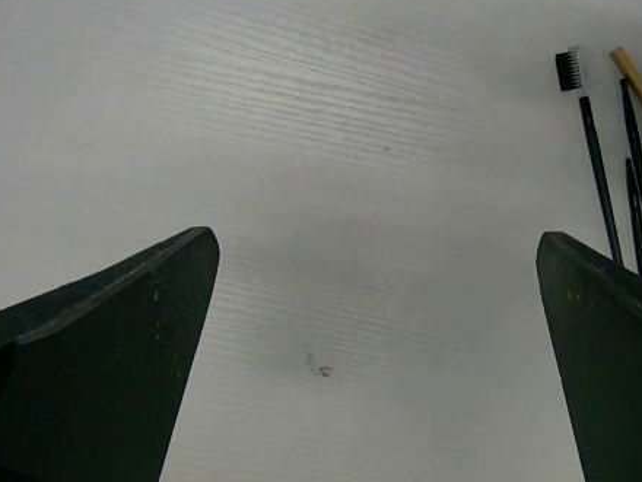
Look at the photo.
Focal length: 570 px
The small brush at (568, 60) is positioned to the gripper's right.
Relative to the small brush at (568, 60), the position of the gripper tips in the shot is lower.
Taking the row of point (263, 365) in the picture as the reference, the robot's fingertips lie above it.
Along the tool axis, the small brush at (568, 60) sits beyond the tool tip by 0.182 m.
